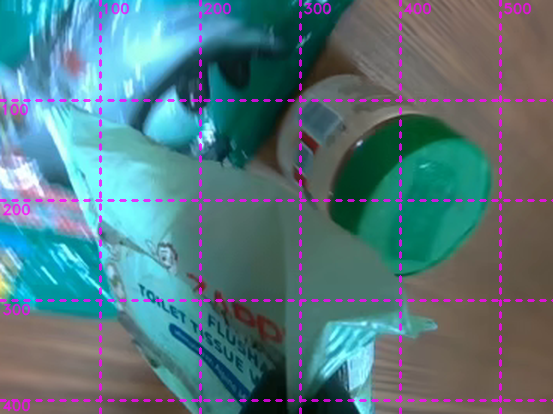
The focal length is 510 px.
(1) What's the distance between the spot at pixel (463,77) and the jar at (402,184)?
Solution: ~4.9 in.
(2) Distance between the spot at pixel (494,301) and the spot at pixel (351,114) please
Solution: ~11.2 in.
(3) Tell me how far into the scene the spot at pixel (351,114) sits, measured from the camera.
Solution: ~8.2 in.
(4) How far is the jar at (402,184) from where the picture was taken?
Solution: ~7.5 in.
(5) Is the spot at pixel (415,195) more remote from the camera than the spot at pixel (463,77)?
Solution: Nope.
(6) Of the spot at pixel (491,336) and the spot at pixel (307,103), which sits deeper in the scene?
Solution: The spot at pixel (491,336).
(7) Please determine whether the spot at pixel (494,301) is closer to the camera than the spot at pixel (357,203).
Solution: Nope.
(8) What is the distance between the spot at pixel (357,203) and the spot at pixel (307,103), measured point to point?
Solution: ~2.4 in.
